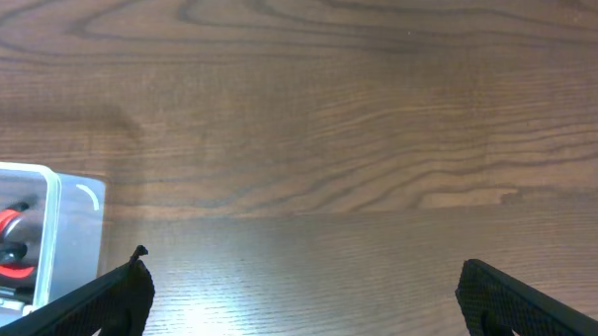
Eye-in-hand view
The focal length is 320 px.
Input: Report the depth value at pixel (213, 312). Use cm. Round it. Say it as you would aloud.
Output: Thirty-seven centimetres
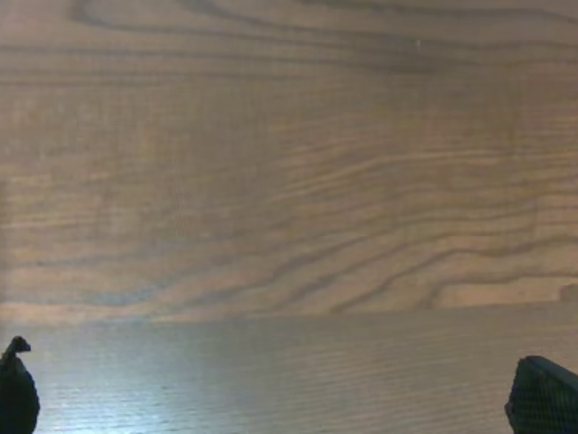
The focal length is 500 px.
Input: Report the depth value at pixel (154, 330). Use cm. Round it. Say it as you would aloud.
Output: Thirty-eight centimetres
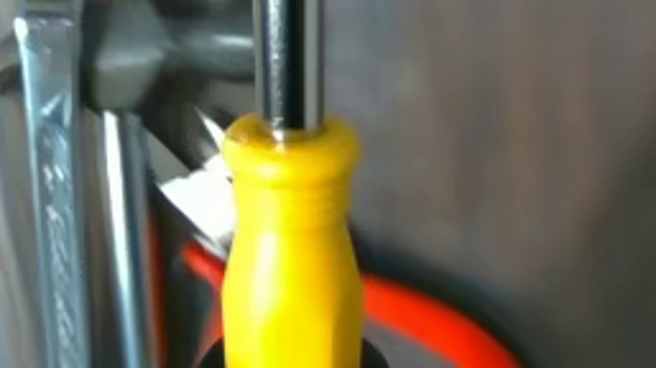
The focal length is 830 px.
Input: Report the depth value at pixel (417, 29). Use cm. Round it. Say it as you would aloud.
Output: Eighteen centimetres
